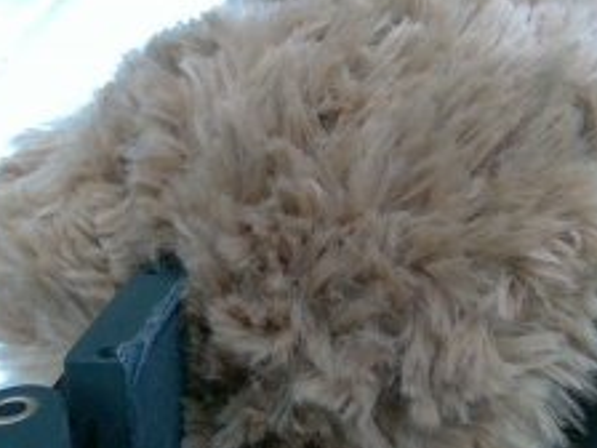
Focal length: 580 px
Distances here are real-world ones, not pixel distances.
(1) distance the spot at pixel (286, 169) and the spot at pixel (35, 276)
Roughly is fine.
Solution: about 2 inches
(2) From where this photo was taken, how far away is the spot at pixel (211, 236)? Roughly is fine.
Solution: about 3 inches
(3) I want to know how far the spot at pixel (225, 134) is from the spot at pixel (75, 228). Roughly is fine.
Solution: about 1 inch
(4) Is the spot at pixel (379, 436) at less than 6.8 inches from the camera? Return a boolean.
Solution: true
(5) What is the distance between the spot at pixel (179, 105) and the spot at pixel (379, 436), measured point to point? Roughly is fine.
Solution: about 2 inches
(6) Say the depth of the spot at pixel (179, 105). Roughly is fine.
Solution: about 3 inches
